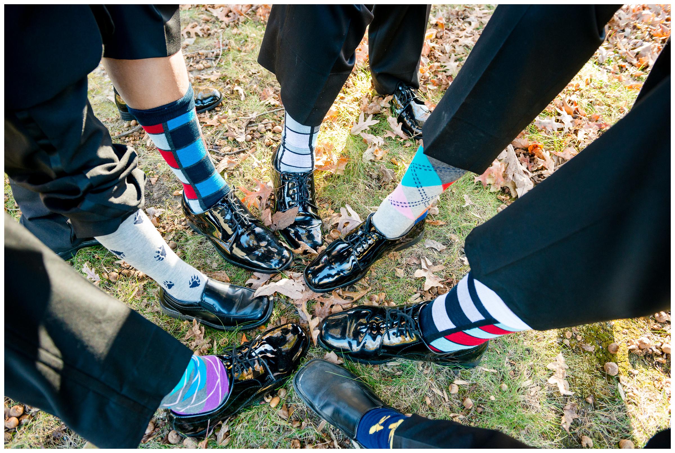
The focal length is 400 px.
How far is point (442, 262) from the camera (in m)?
0.90
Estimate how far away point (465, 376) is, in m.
0.76
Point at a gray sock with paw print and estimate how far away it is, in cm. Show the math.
Pixel: (154, 257)
Endpoints: (117, 228), (201, 296)
Size in the image = sqrt((201 - 117)^2 + (296 - 228)^2) = 108 px
Real size ≈ 17.6 cm
Distance = focal length * real size / size in the image = 400 * 17.6 / 108 = 65.2 cm
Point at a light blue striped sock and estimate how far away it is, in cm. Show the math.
Pixel: (296, 147)
Endpoints: (293, 172), (299, 123)
Size in the image = sqrt((299 - 293)^2 + (172 - 123)^2) = 49 px
Real size ≈ 10.8 cm
Distance = focal length * real size / size in the image = 400 * 10.8 / 49 = 88.2 cm
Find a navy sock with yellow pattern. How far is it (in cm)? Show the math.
Pixel: (378, 427)
Endpoints: (359, 443), (399, 412)
Size in the image = sqrt((399 - 359)^2 + (443 - 412)^2) = 51 px
Real size ≈ 8.4 cm
Distance = focal length * real size / size in the image = 400 * 8.4 / 51 = 65.9 cm
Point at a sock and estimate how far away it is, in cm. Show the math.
Pixel: (184, 151)
Endpoints: (161, 106), (213, 206)
Size in the image = sqrt((213 - 161)^2 + (206 - 106)^2) = 113 px
Real size ≈ 19.8 cm
Distance = focal length * real size / size in the image = 400 * 19.8 / 113 = 70.1 cm
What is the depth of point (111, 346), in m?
0.45
